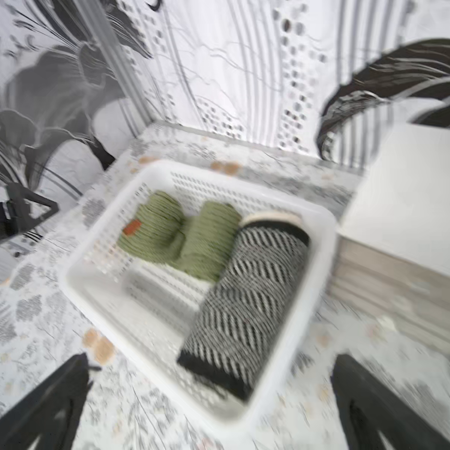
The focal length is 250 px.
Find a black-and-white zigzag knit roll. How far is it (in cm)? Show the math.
Pixel: (230, 341)
Endpoints: (211, 382), (285, 221)
Size in the image = sqrt((285 - 211)^2 + (382 - 221)^2) = 177 px
True size: about 19.3 cm
Depth = focal length * true size / size in the image = 250 * 19.3 / 177 = 27.3 cm
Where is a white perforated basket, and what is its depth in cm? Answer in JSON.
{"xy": [140, 299], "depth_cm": 45.7}
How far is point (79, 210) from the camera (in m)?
0.644
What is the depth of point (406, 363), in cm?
29.7
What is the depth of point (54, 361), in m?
0.442
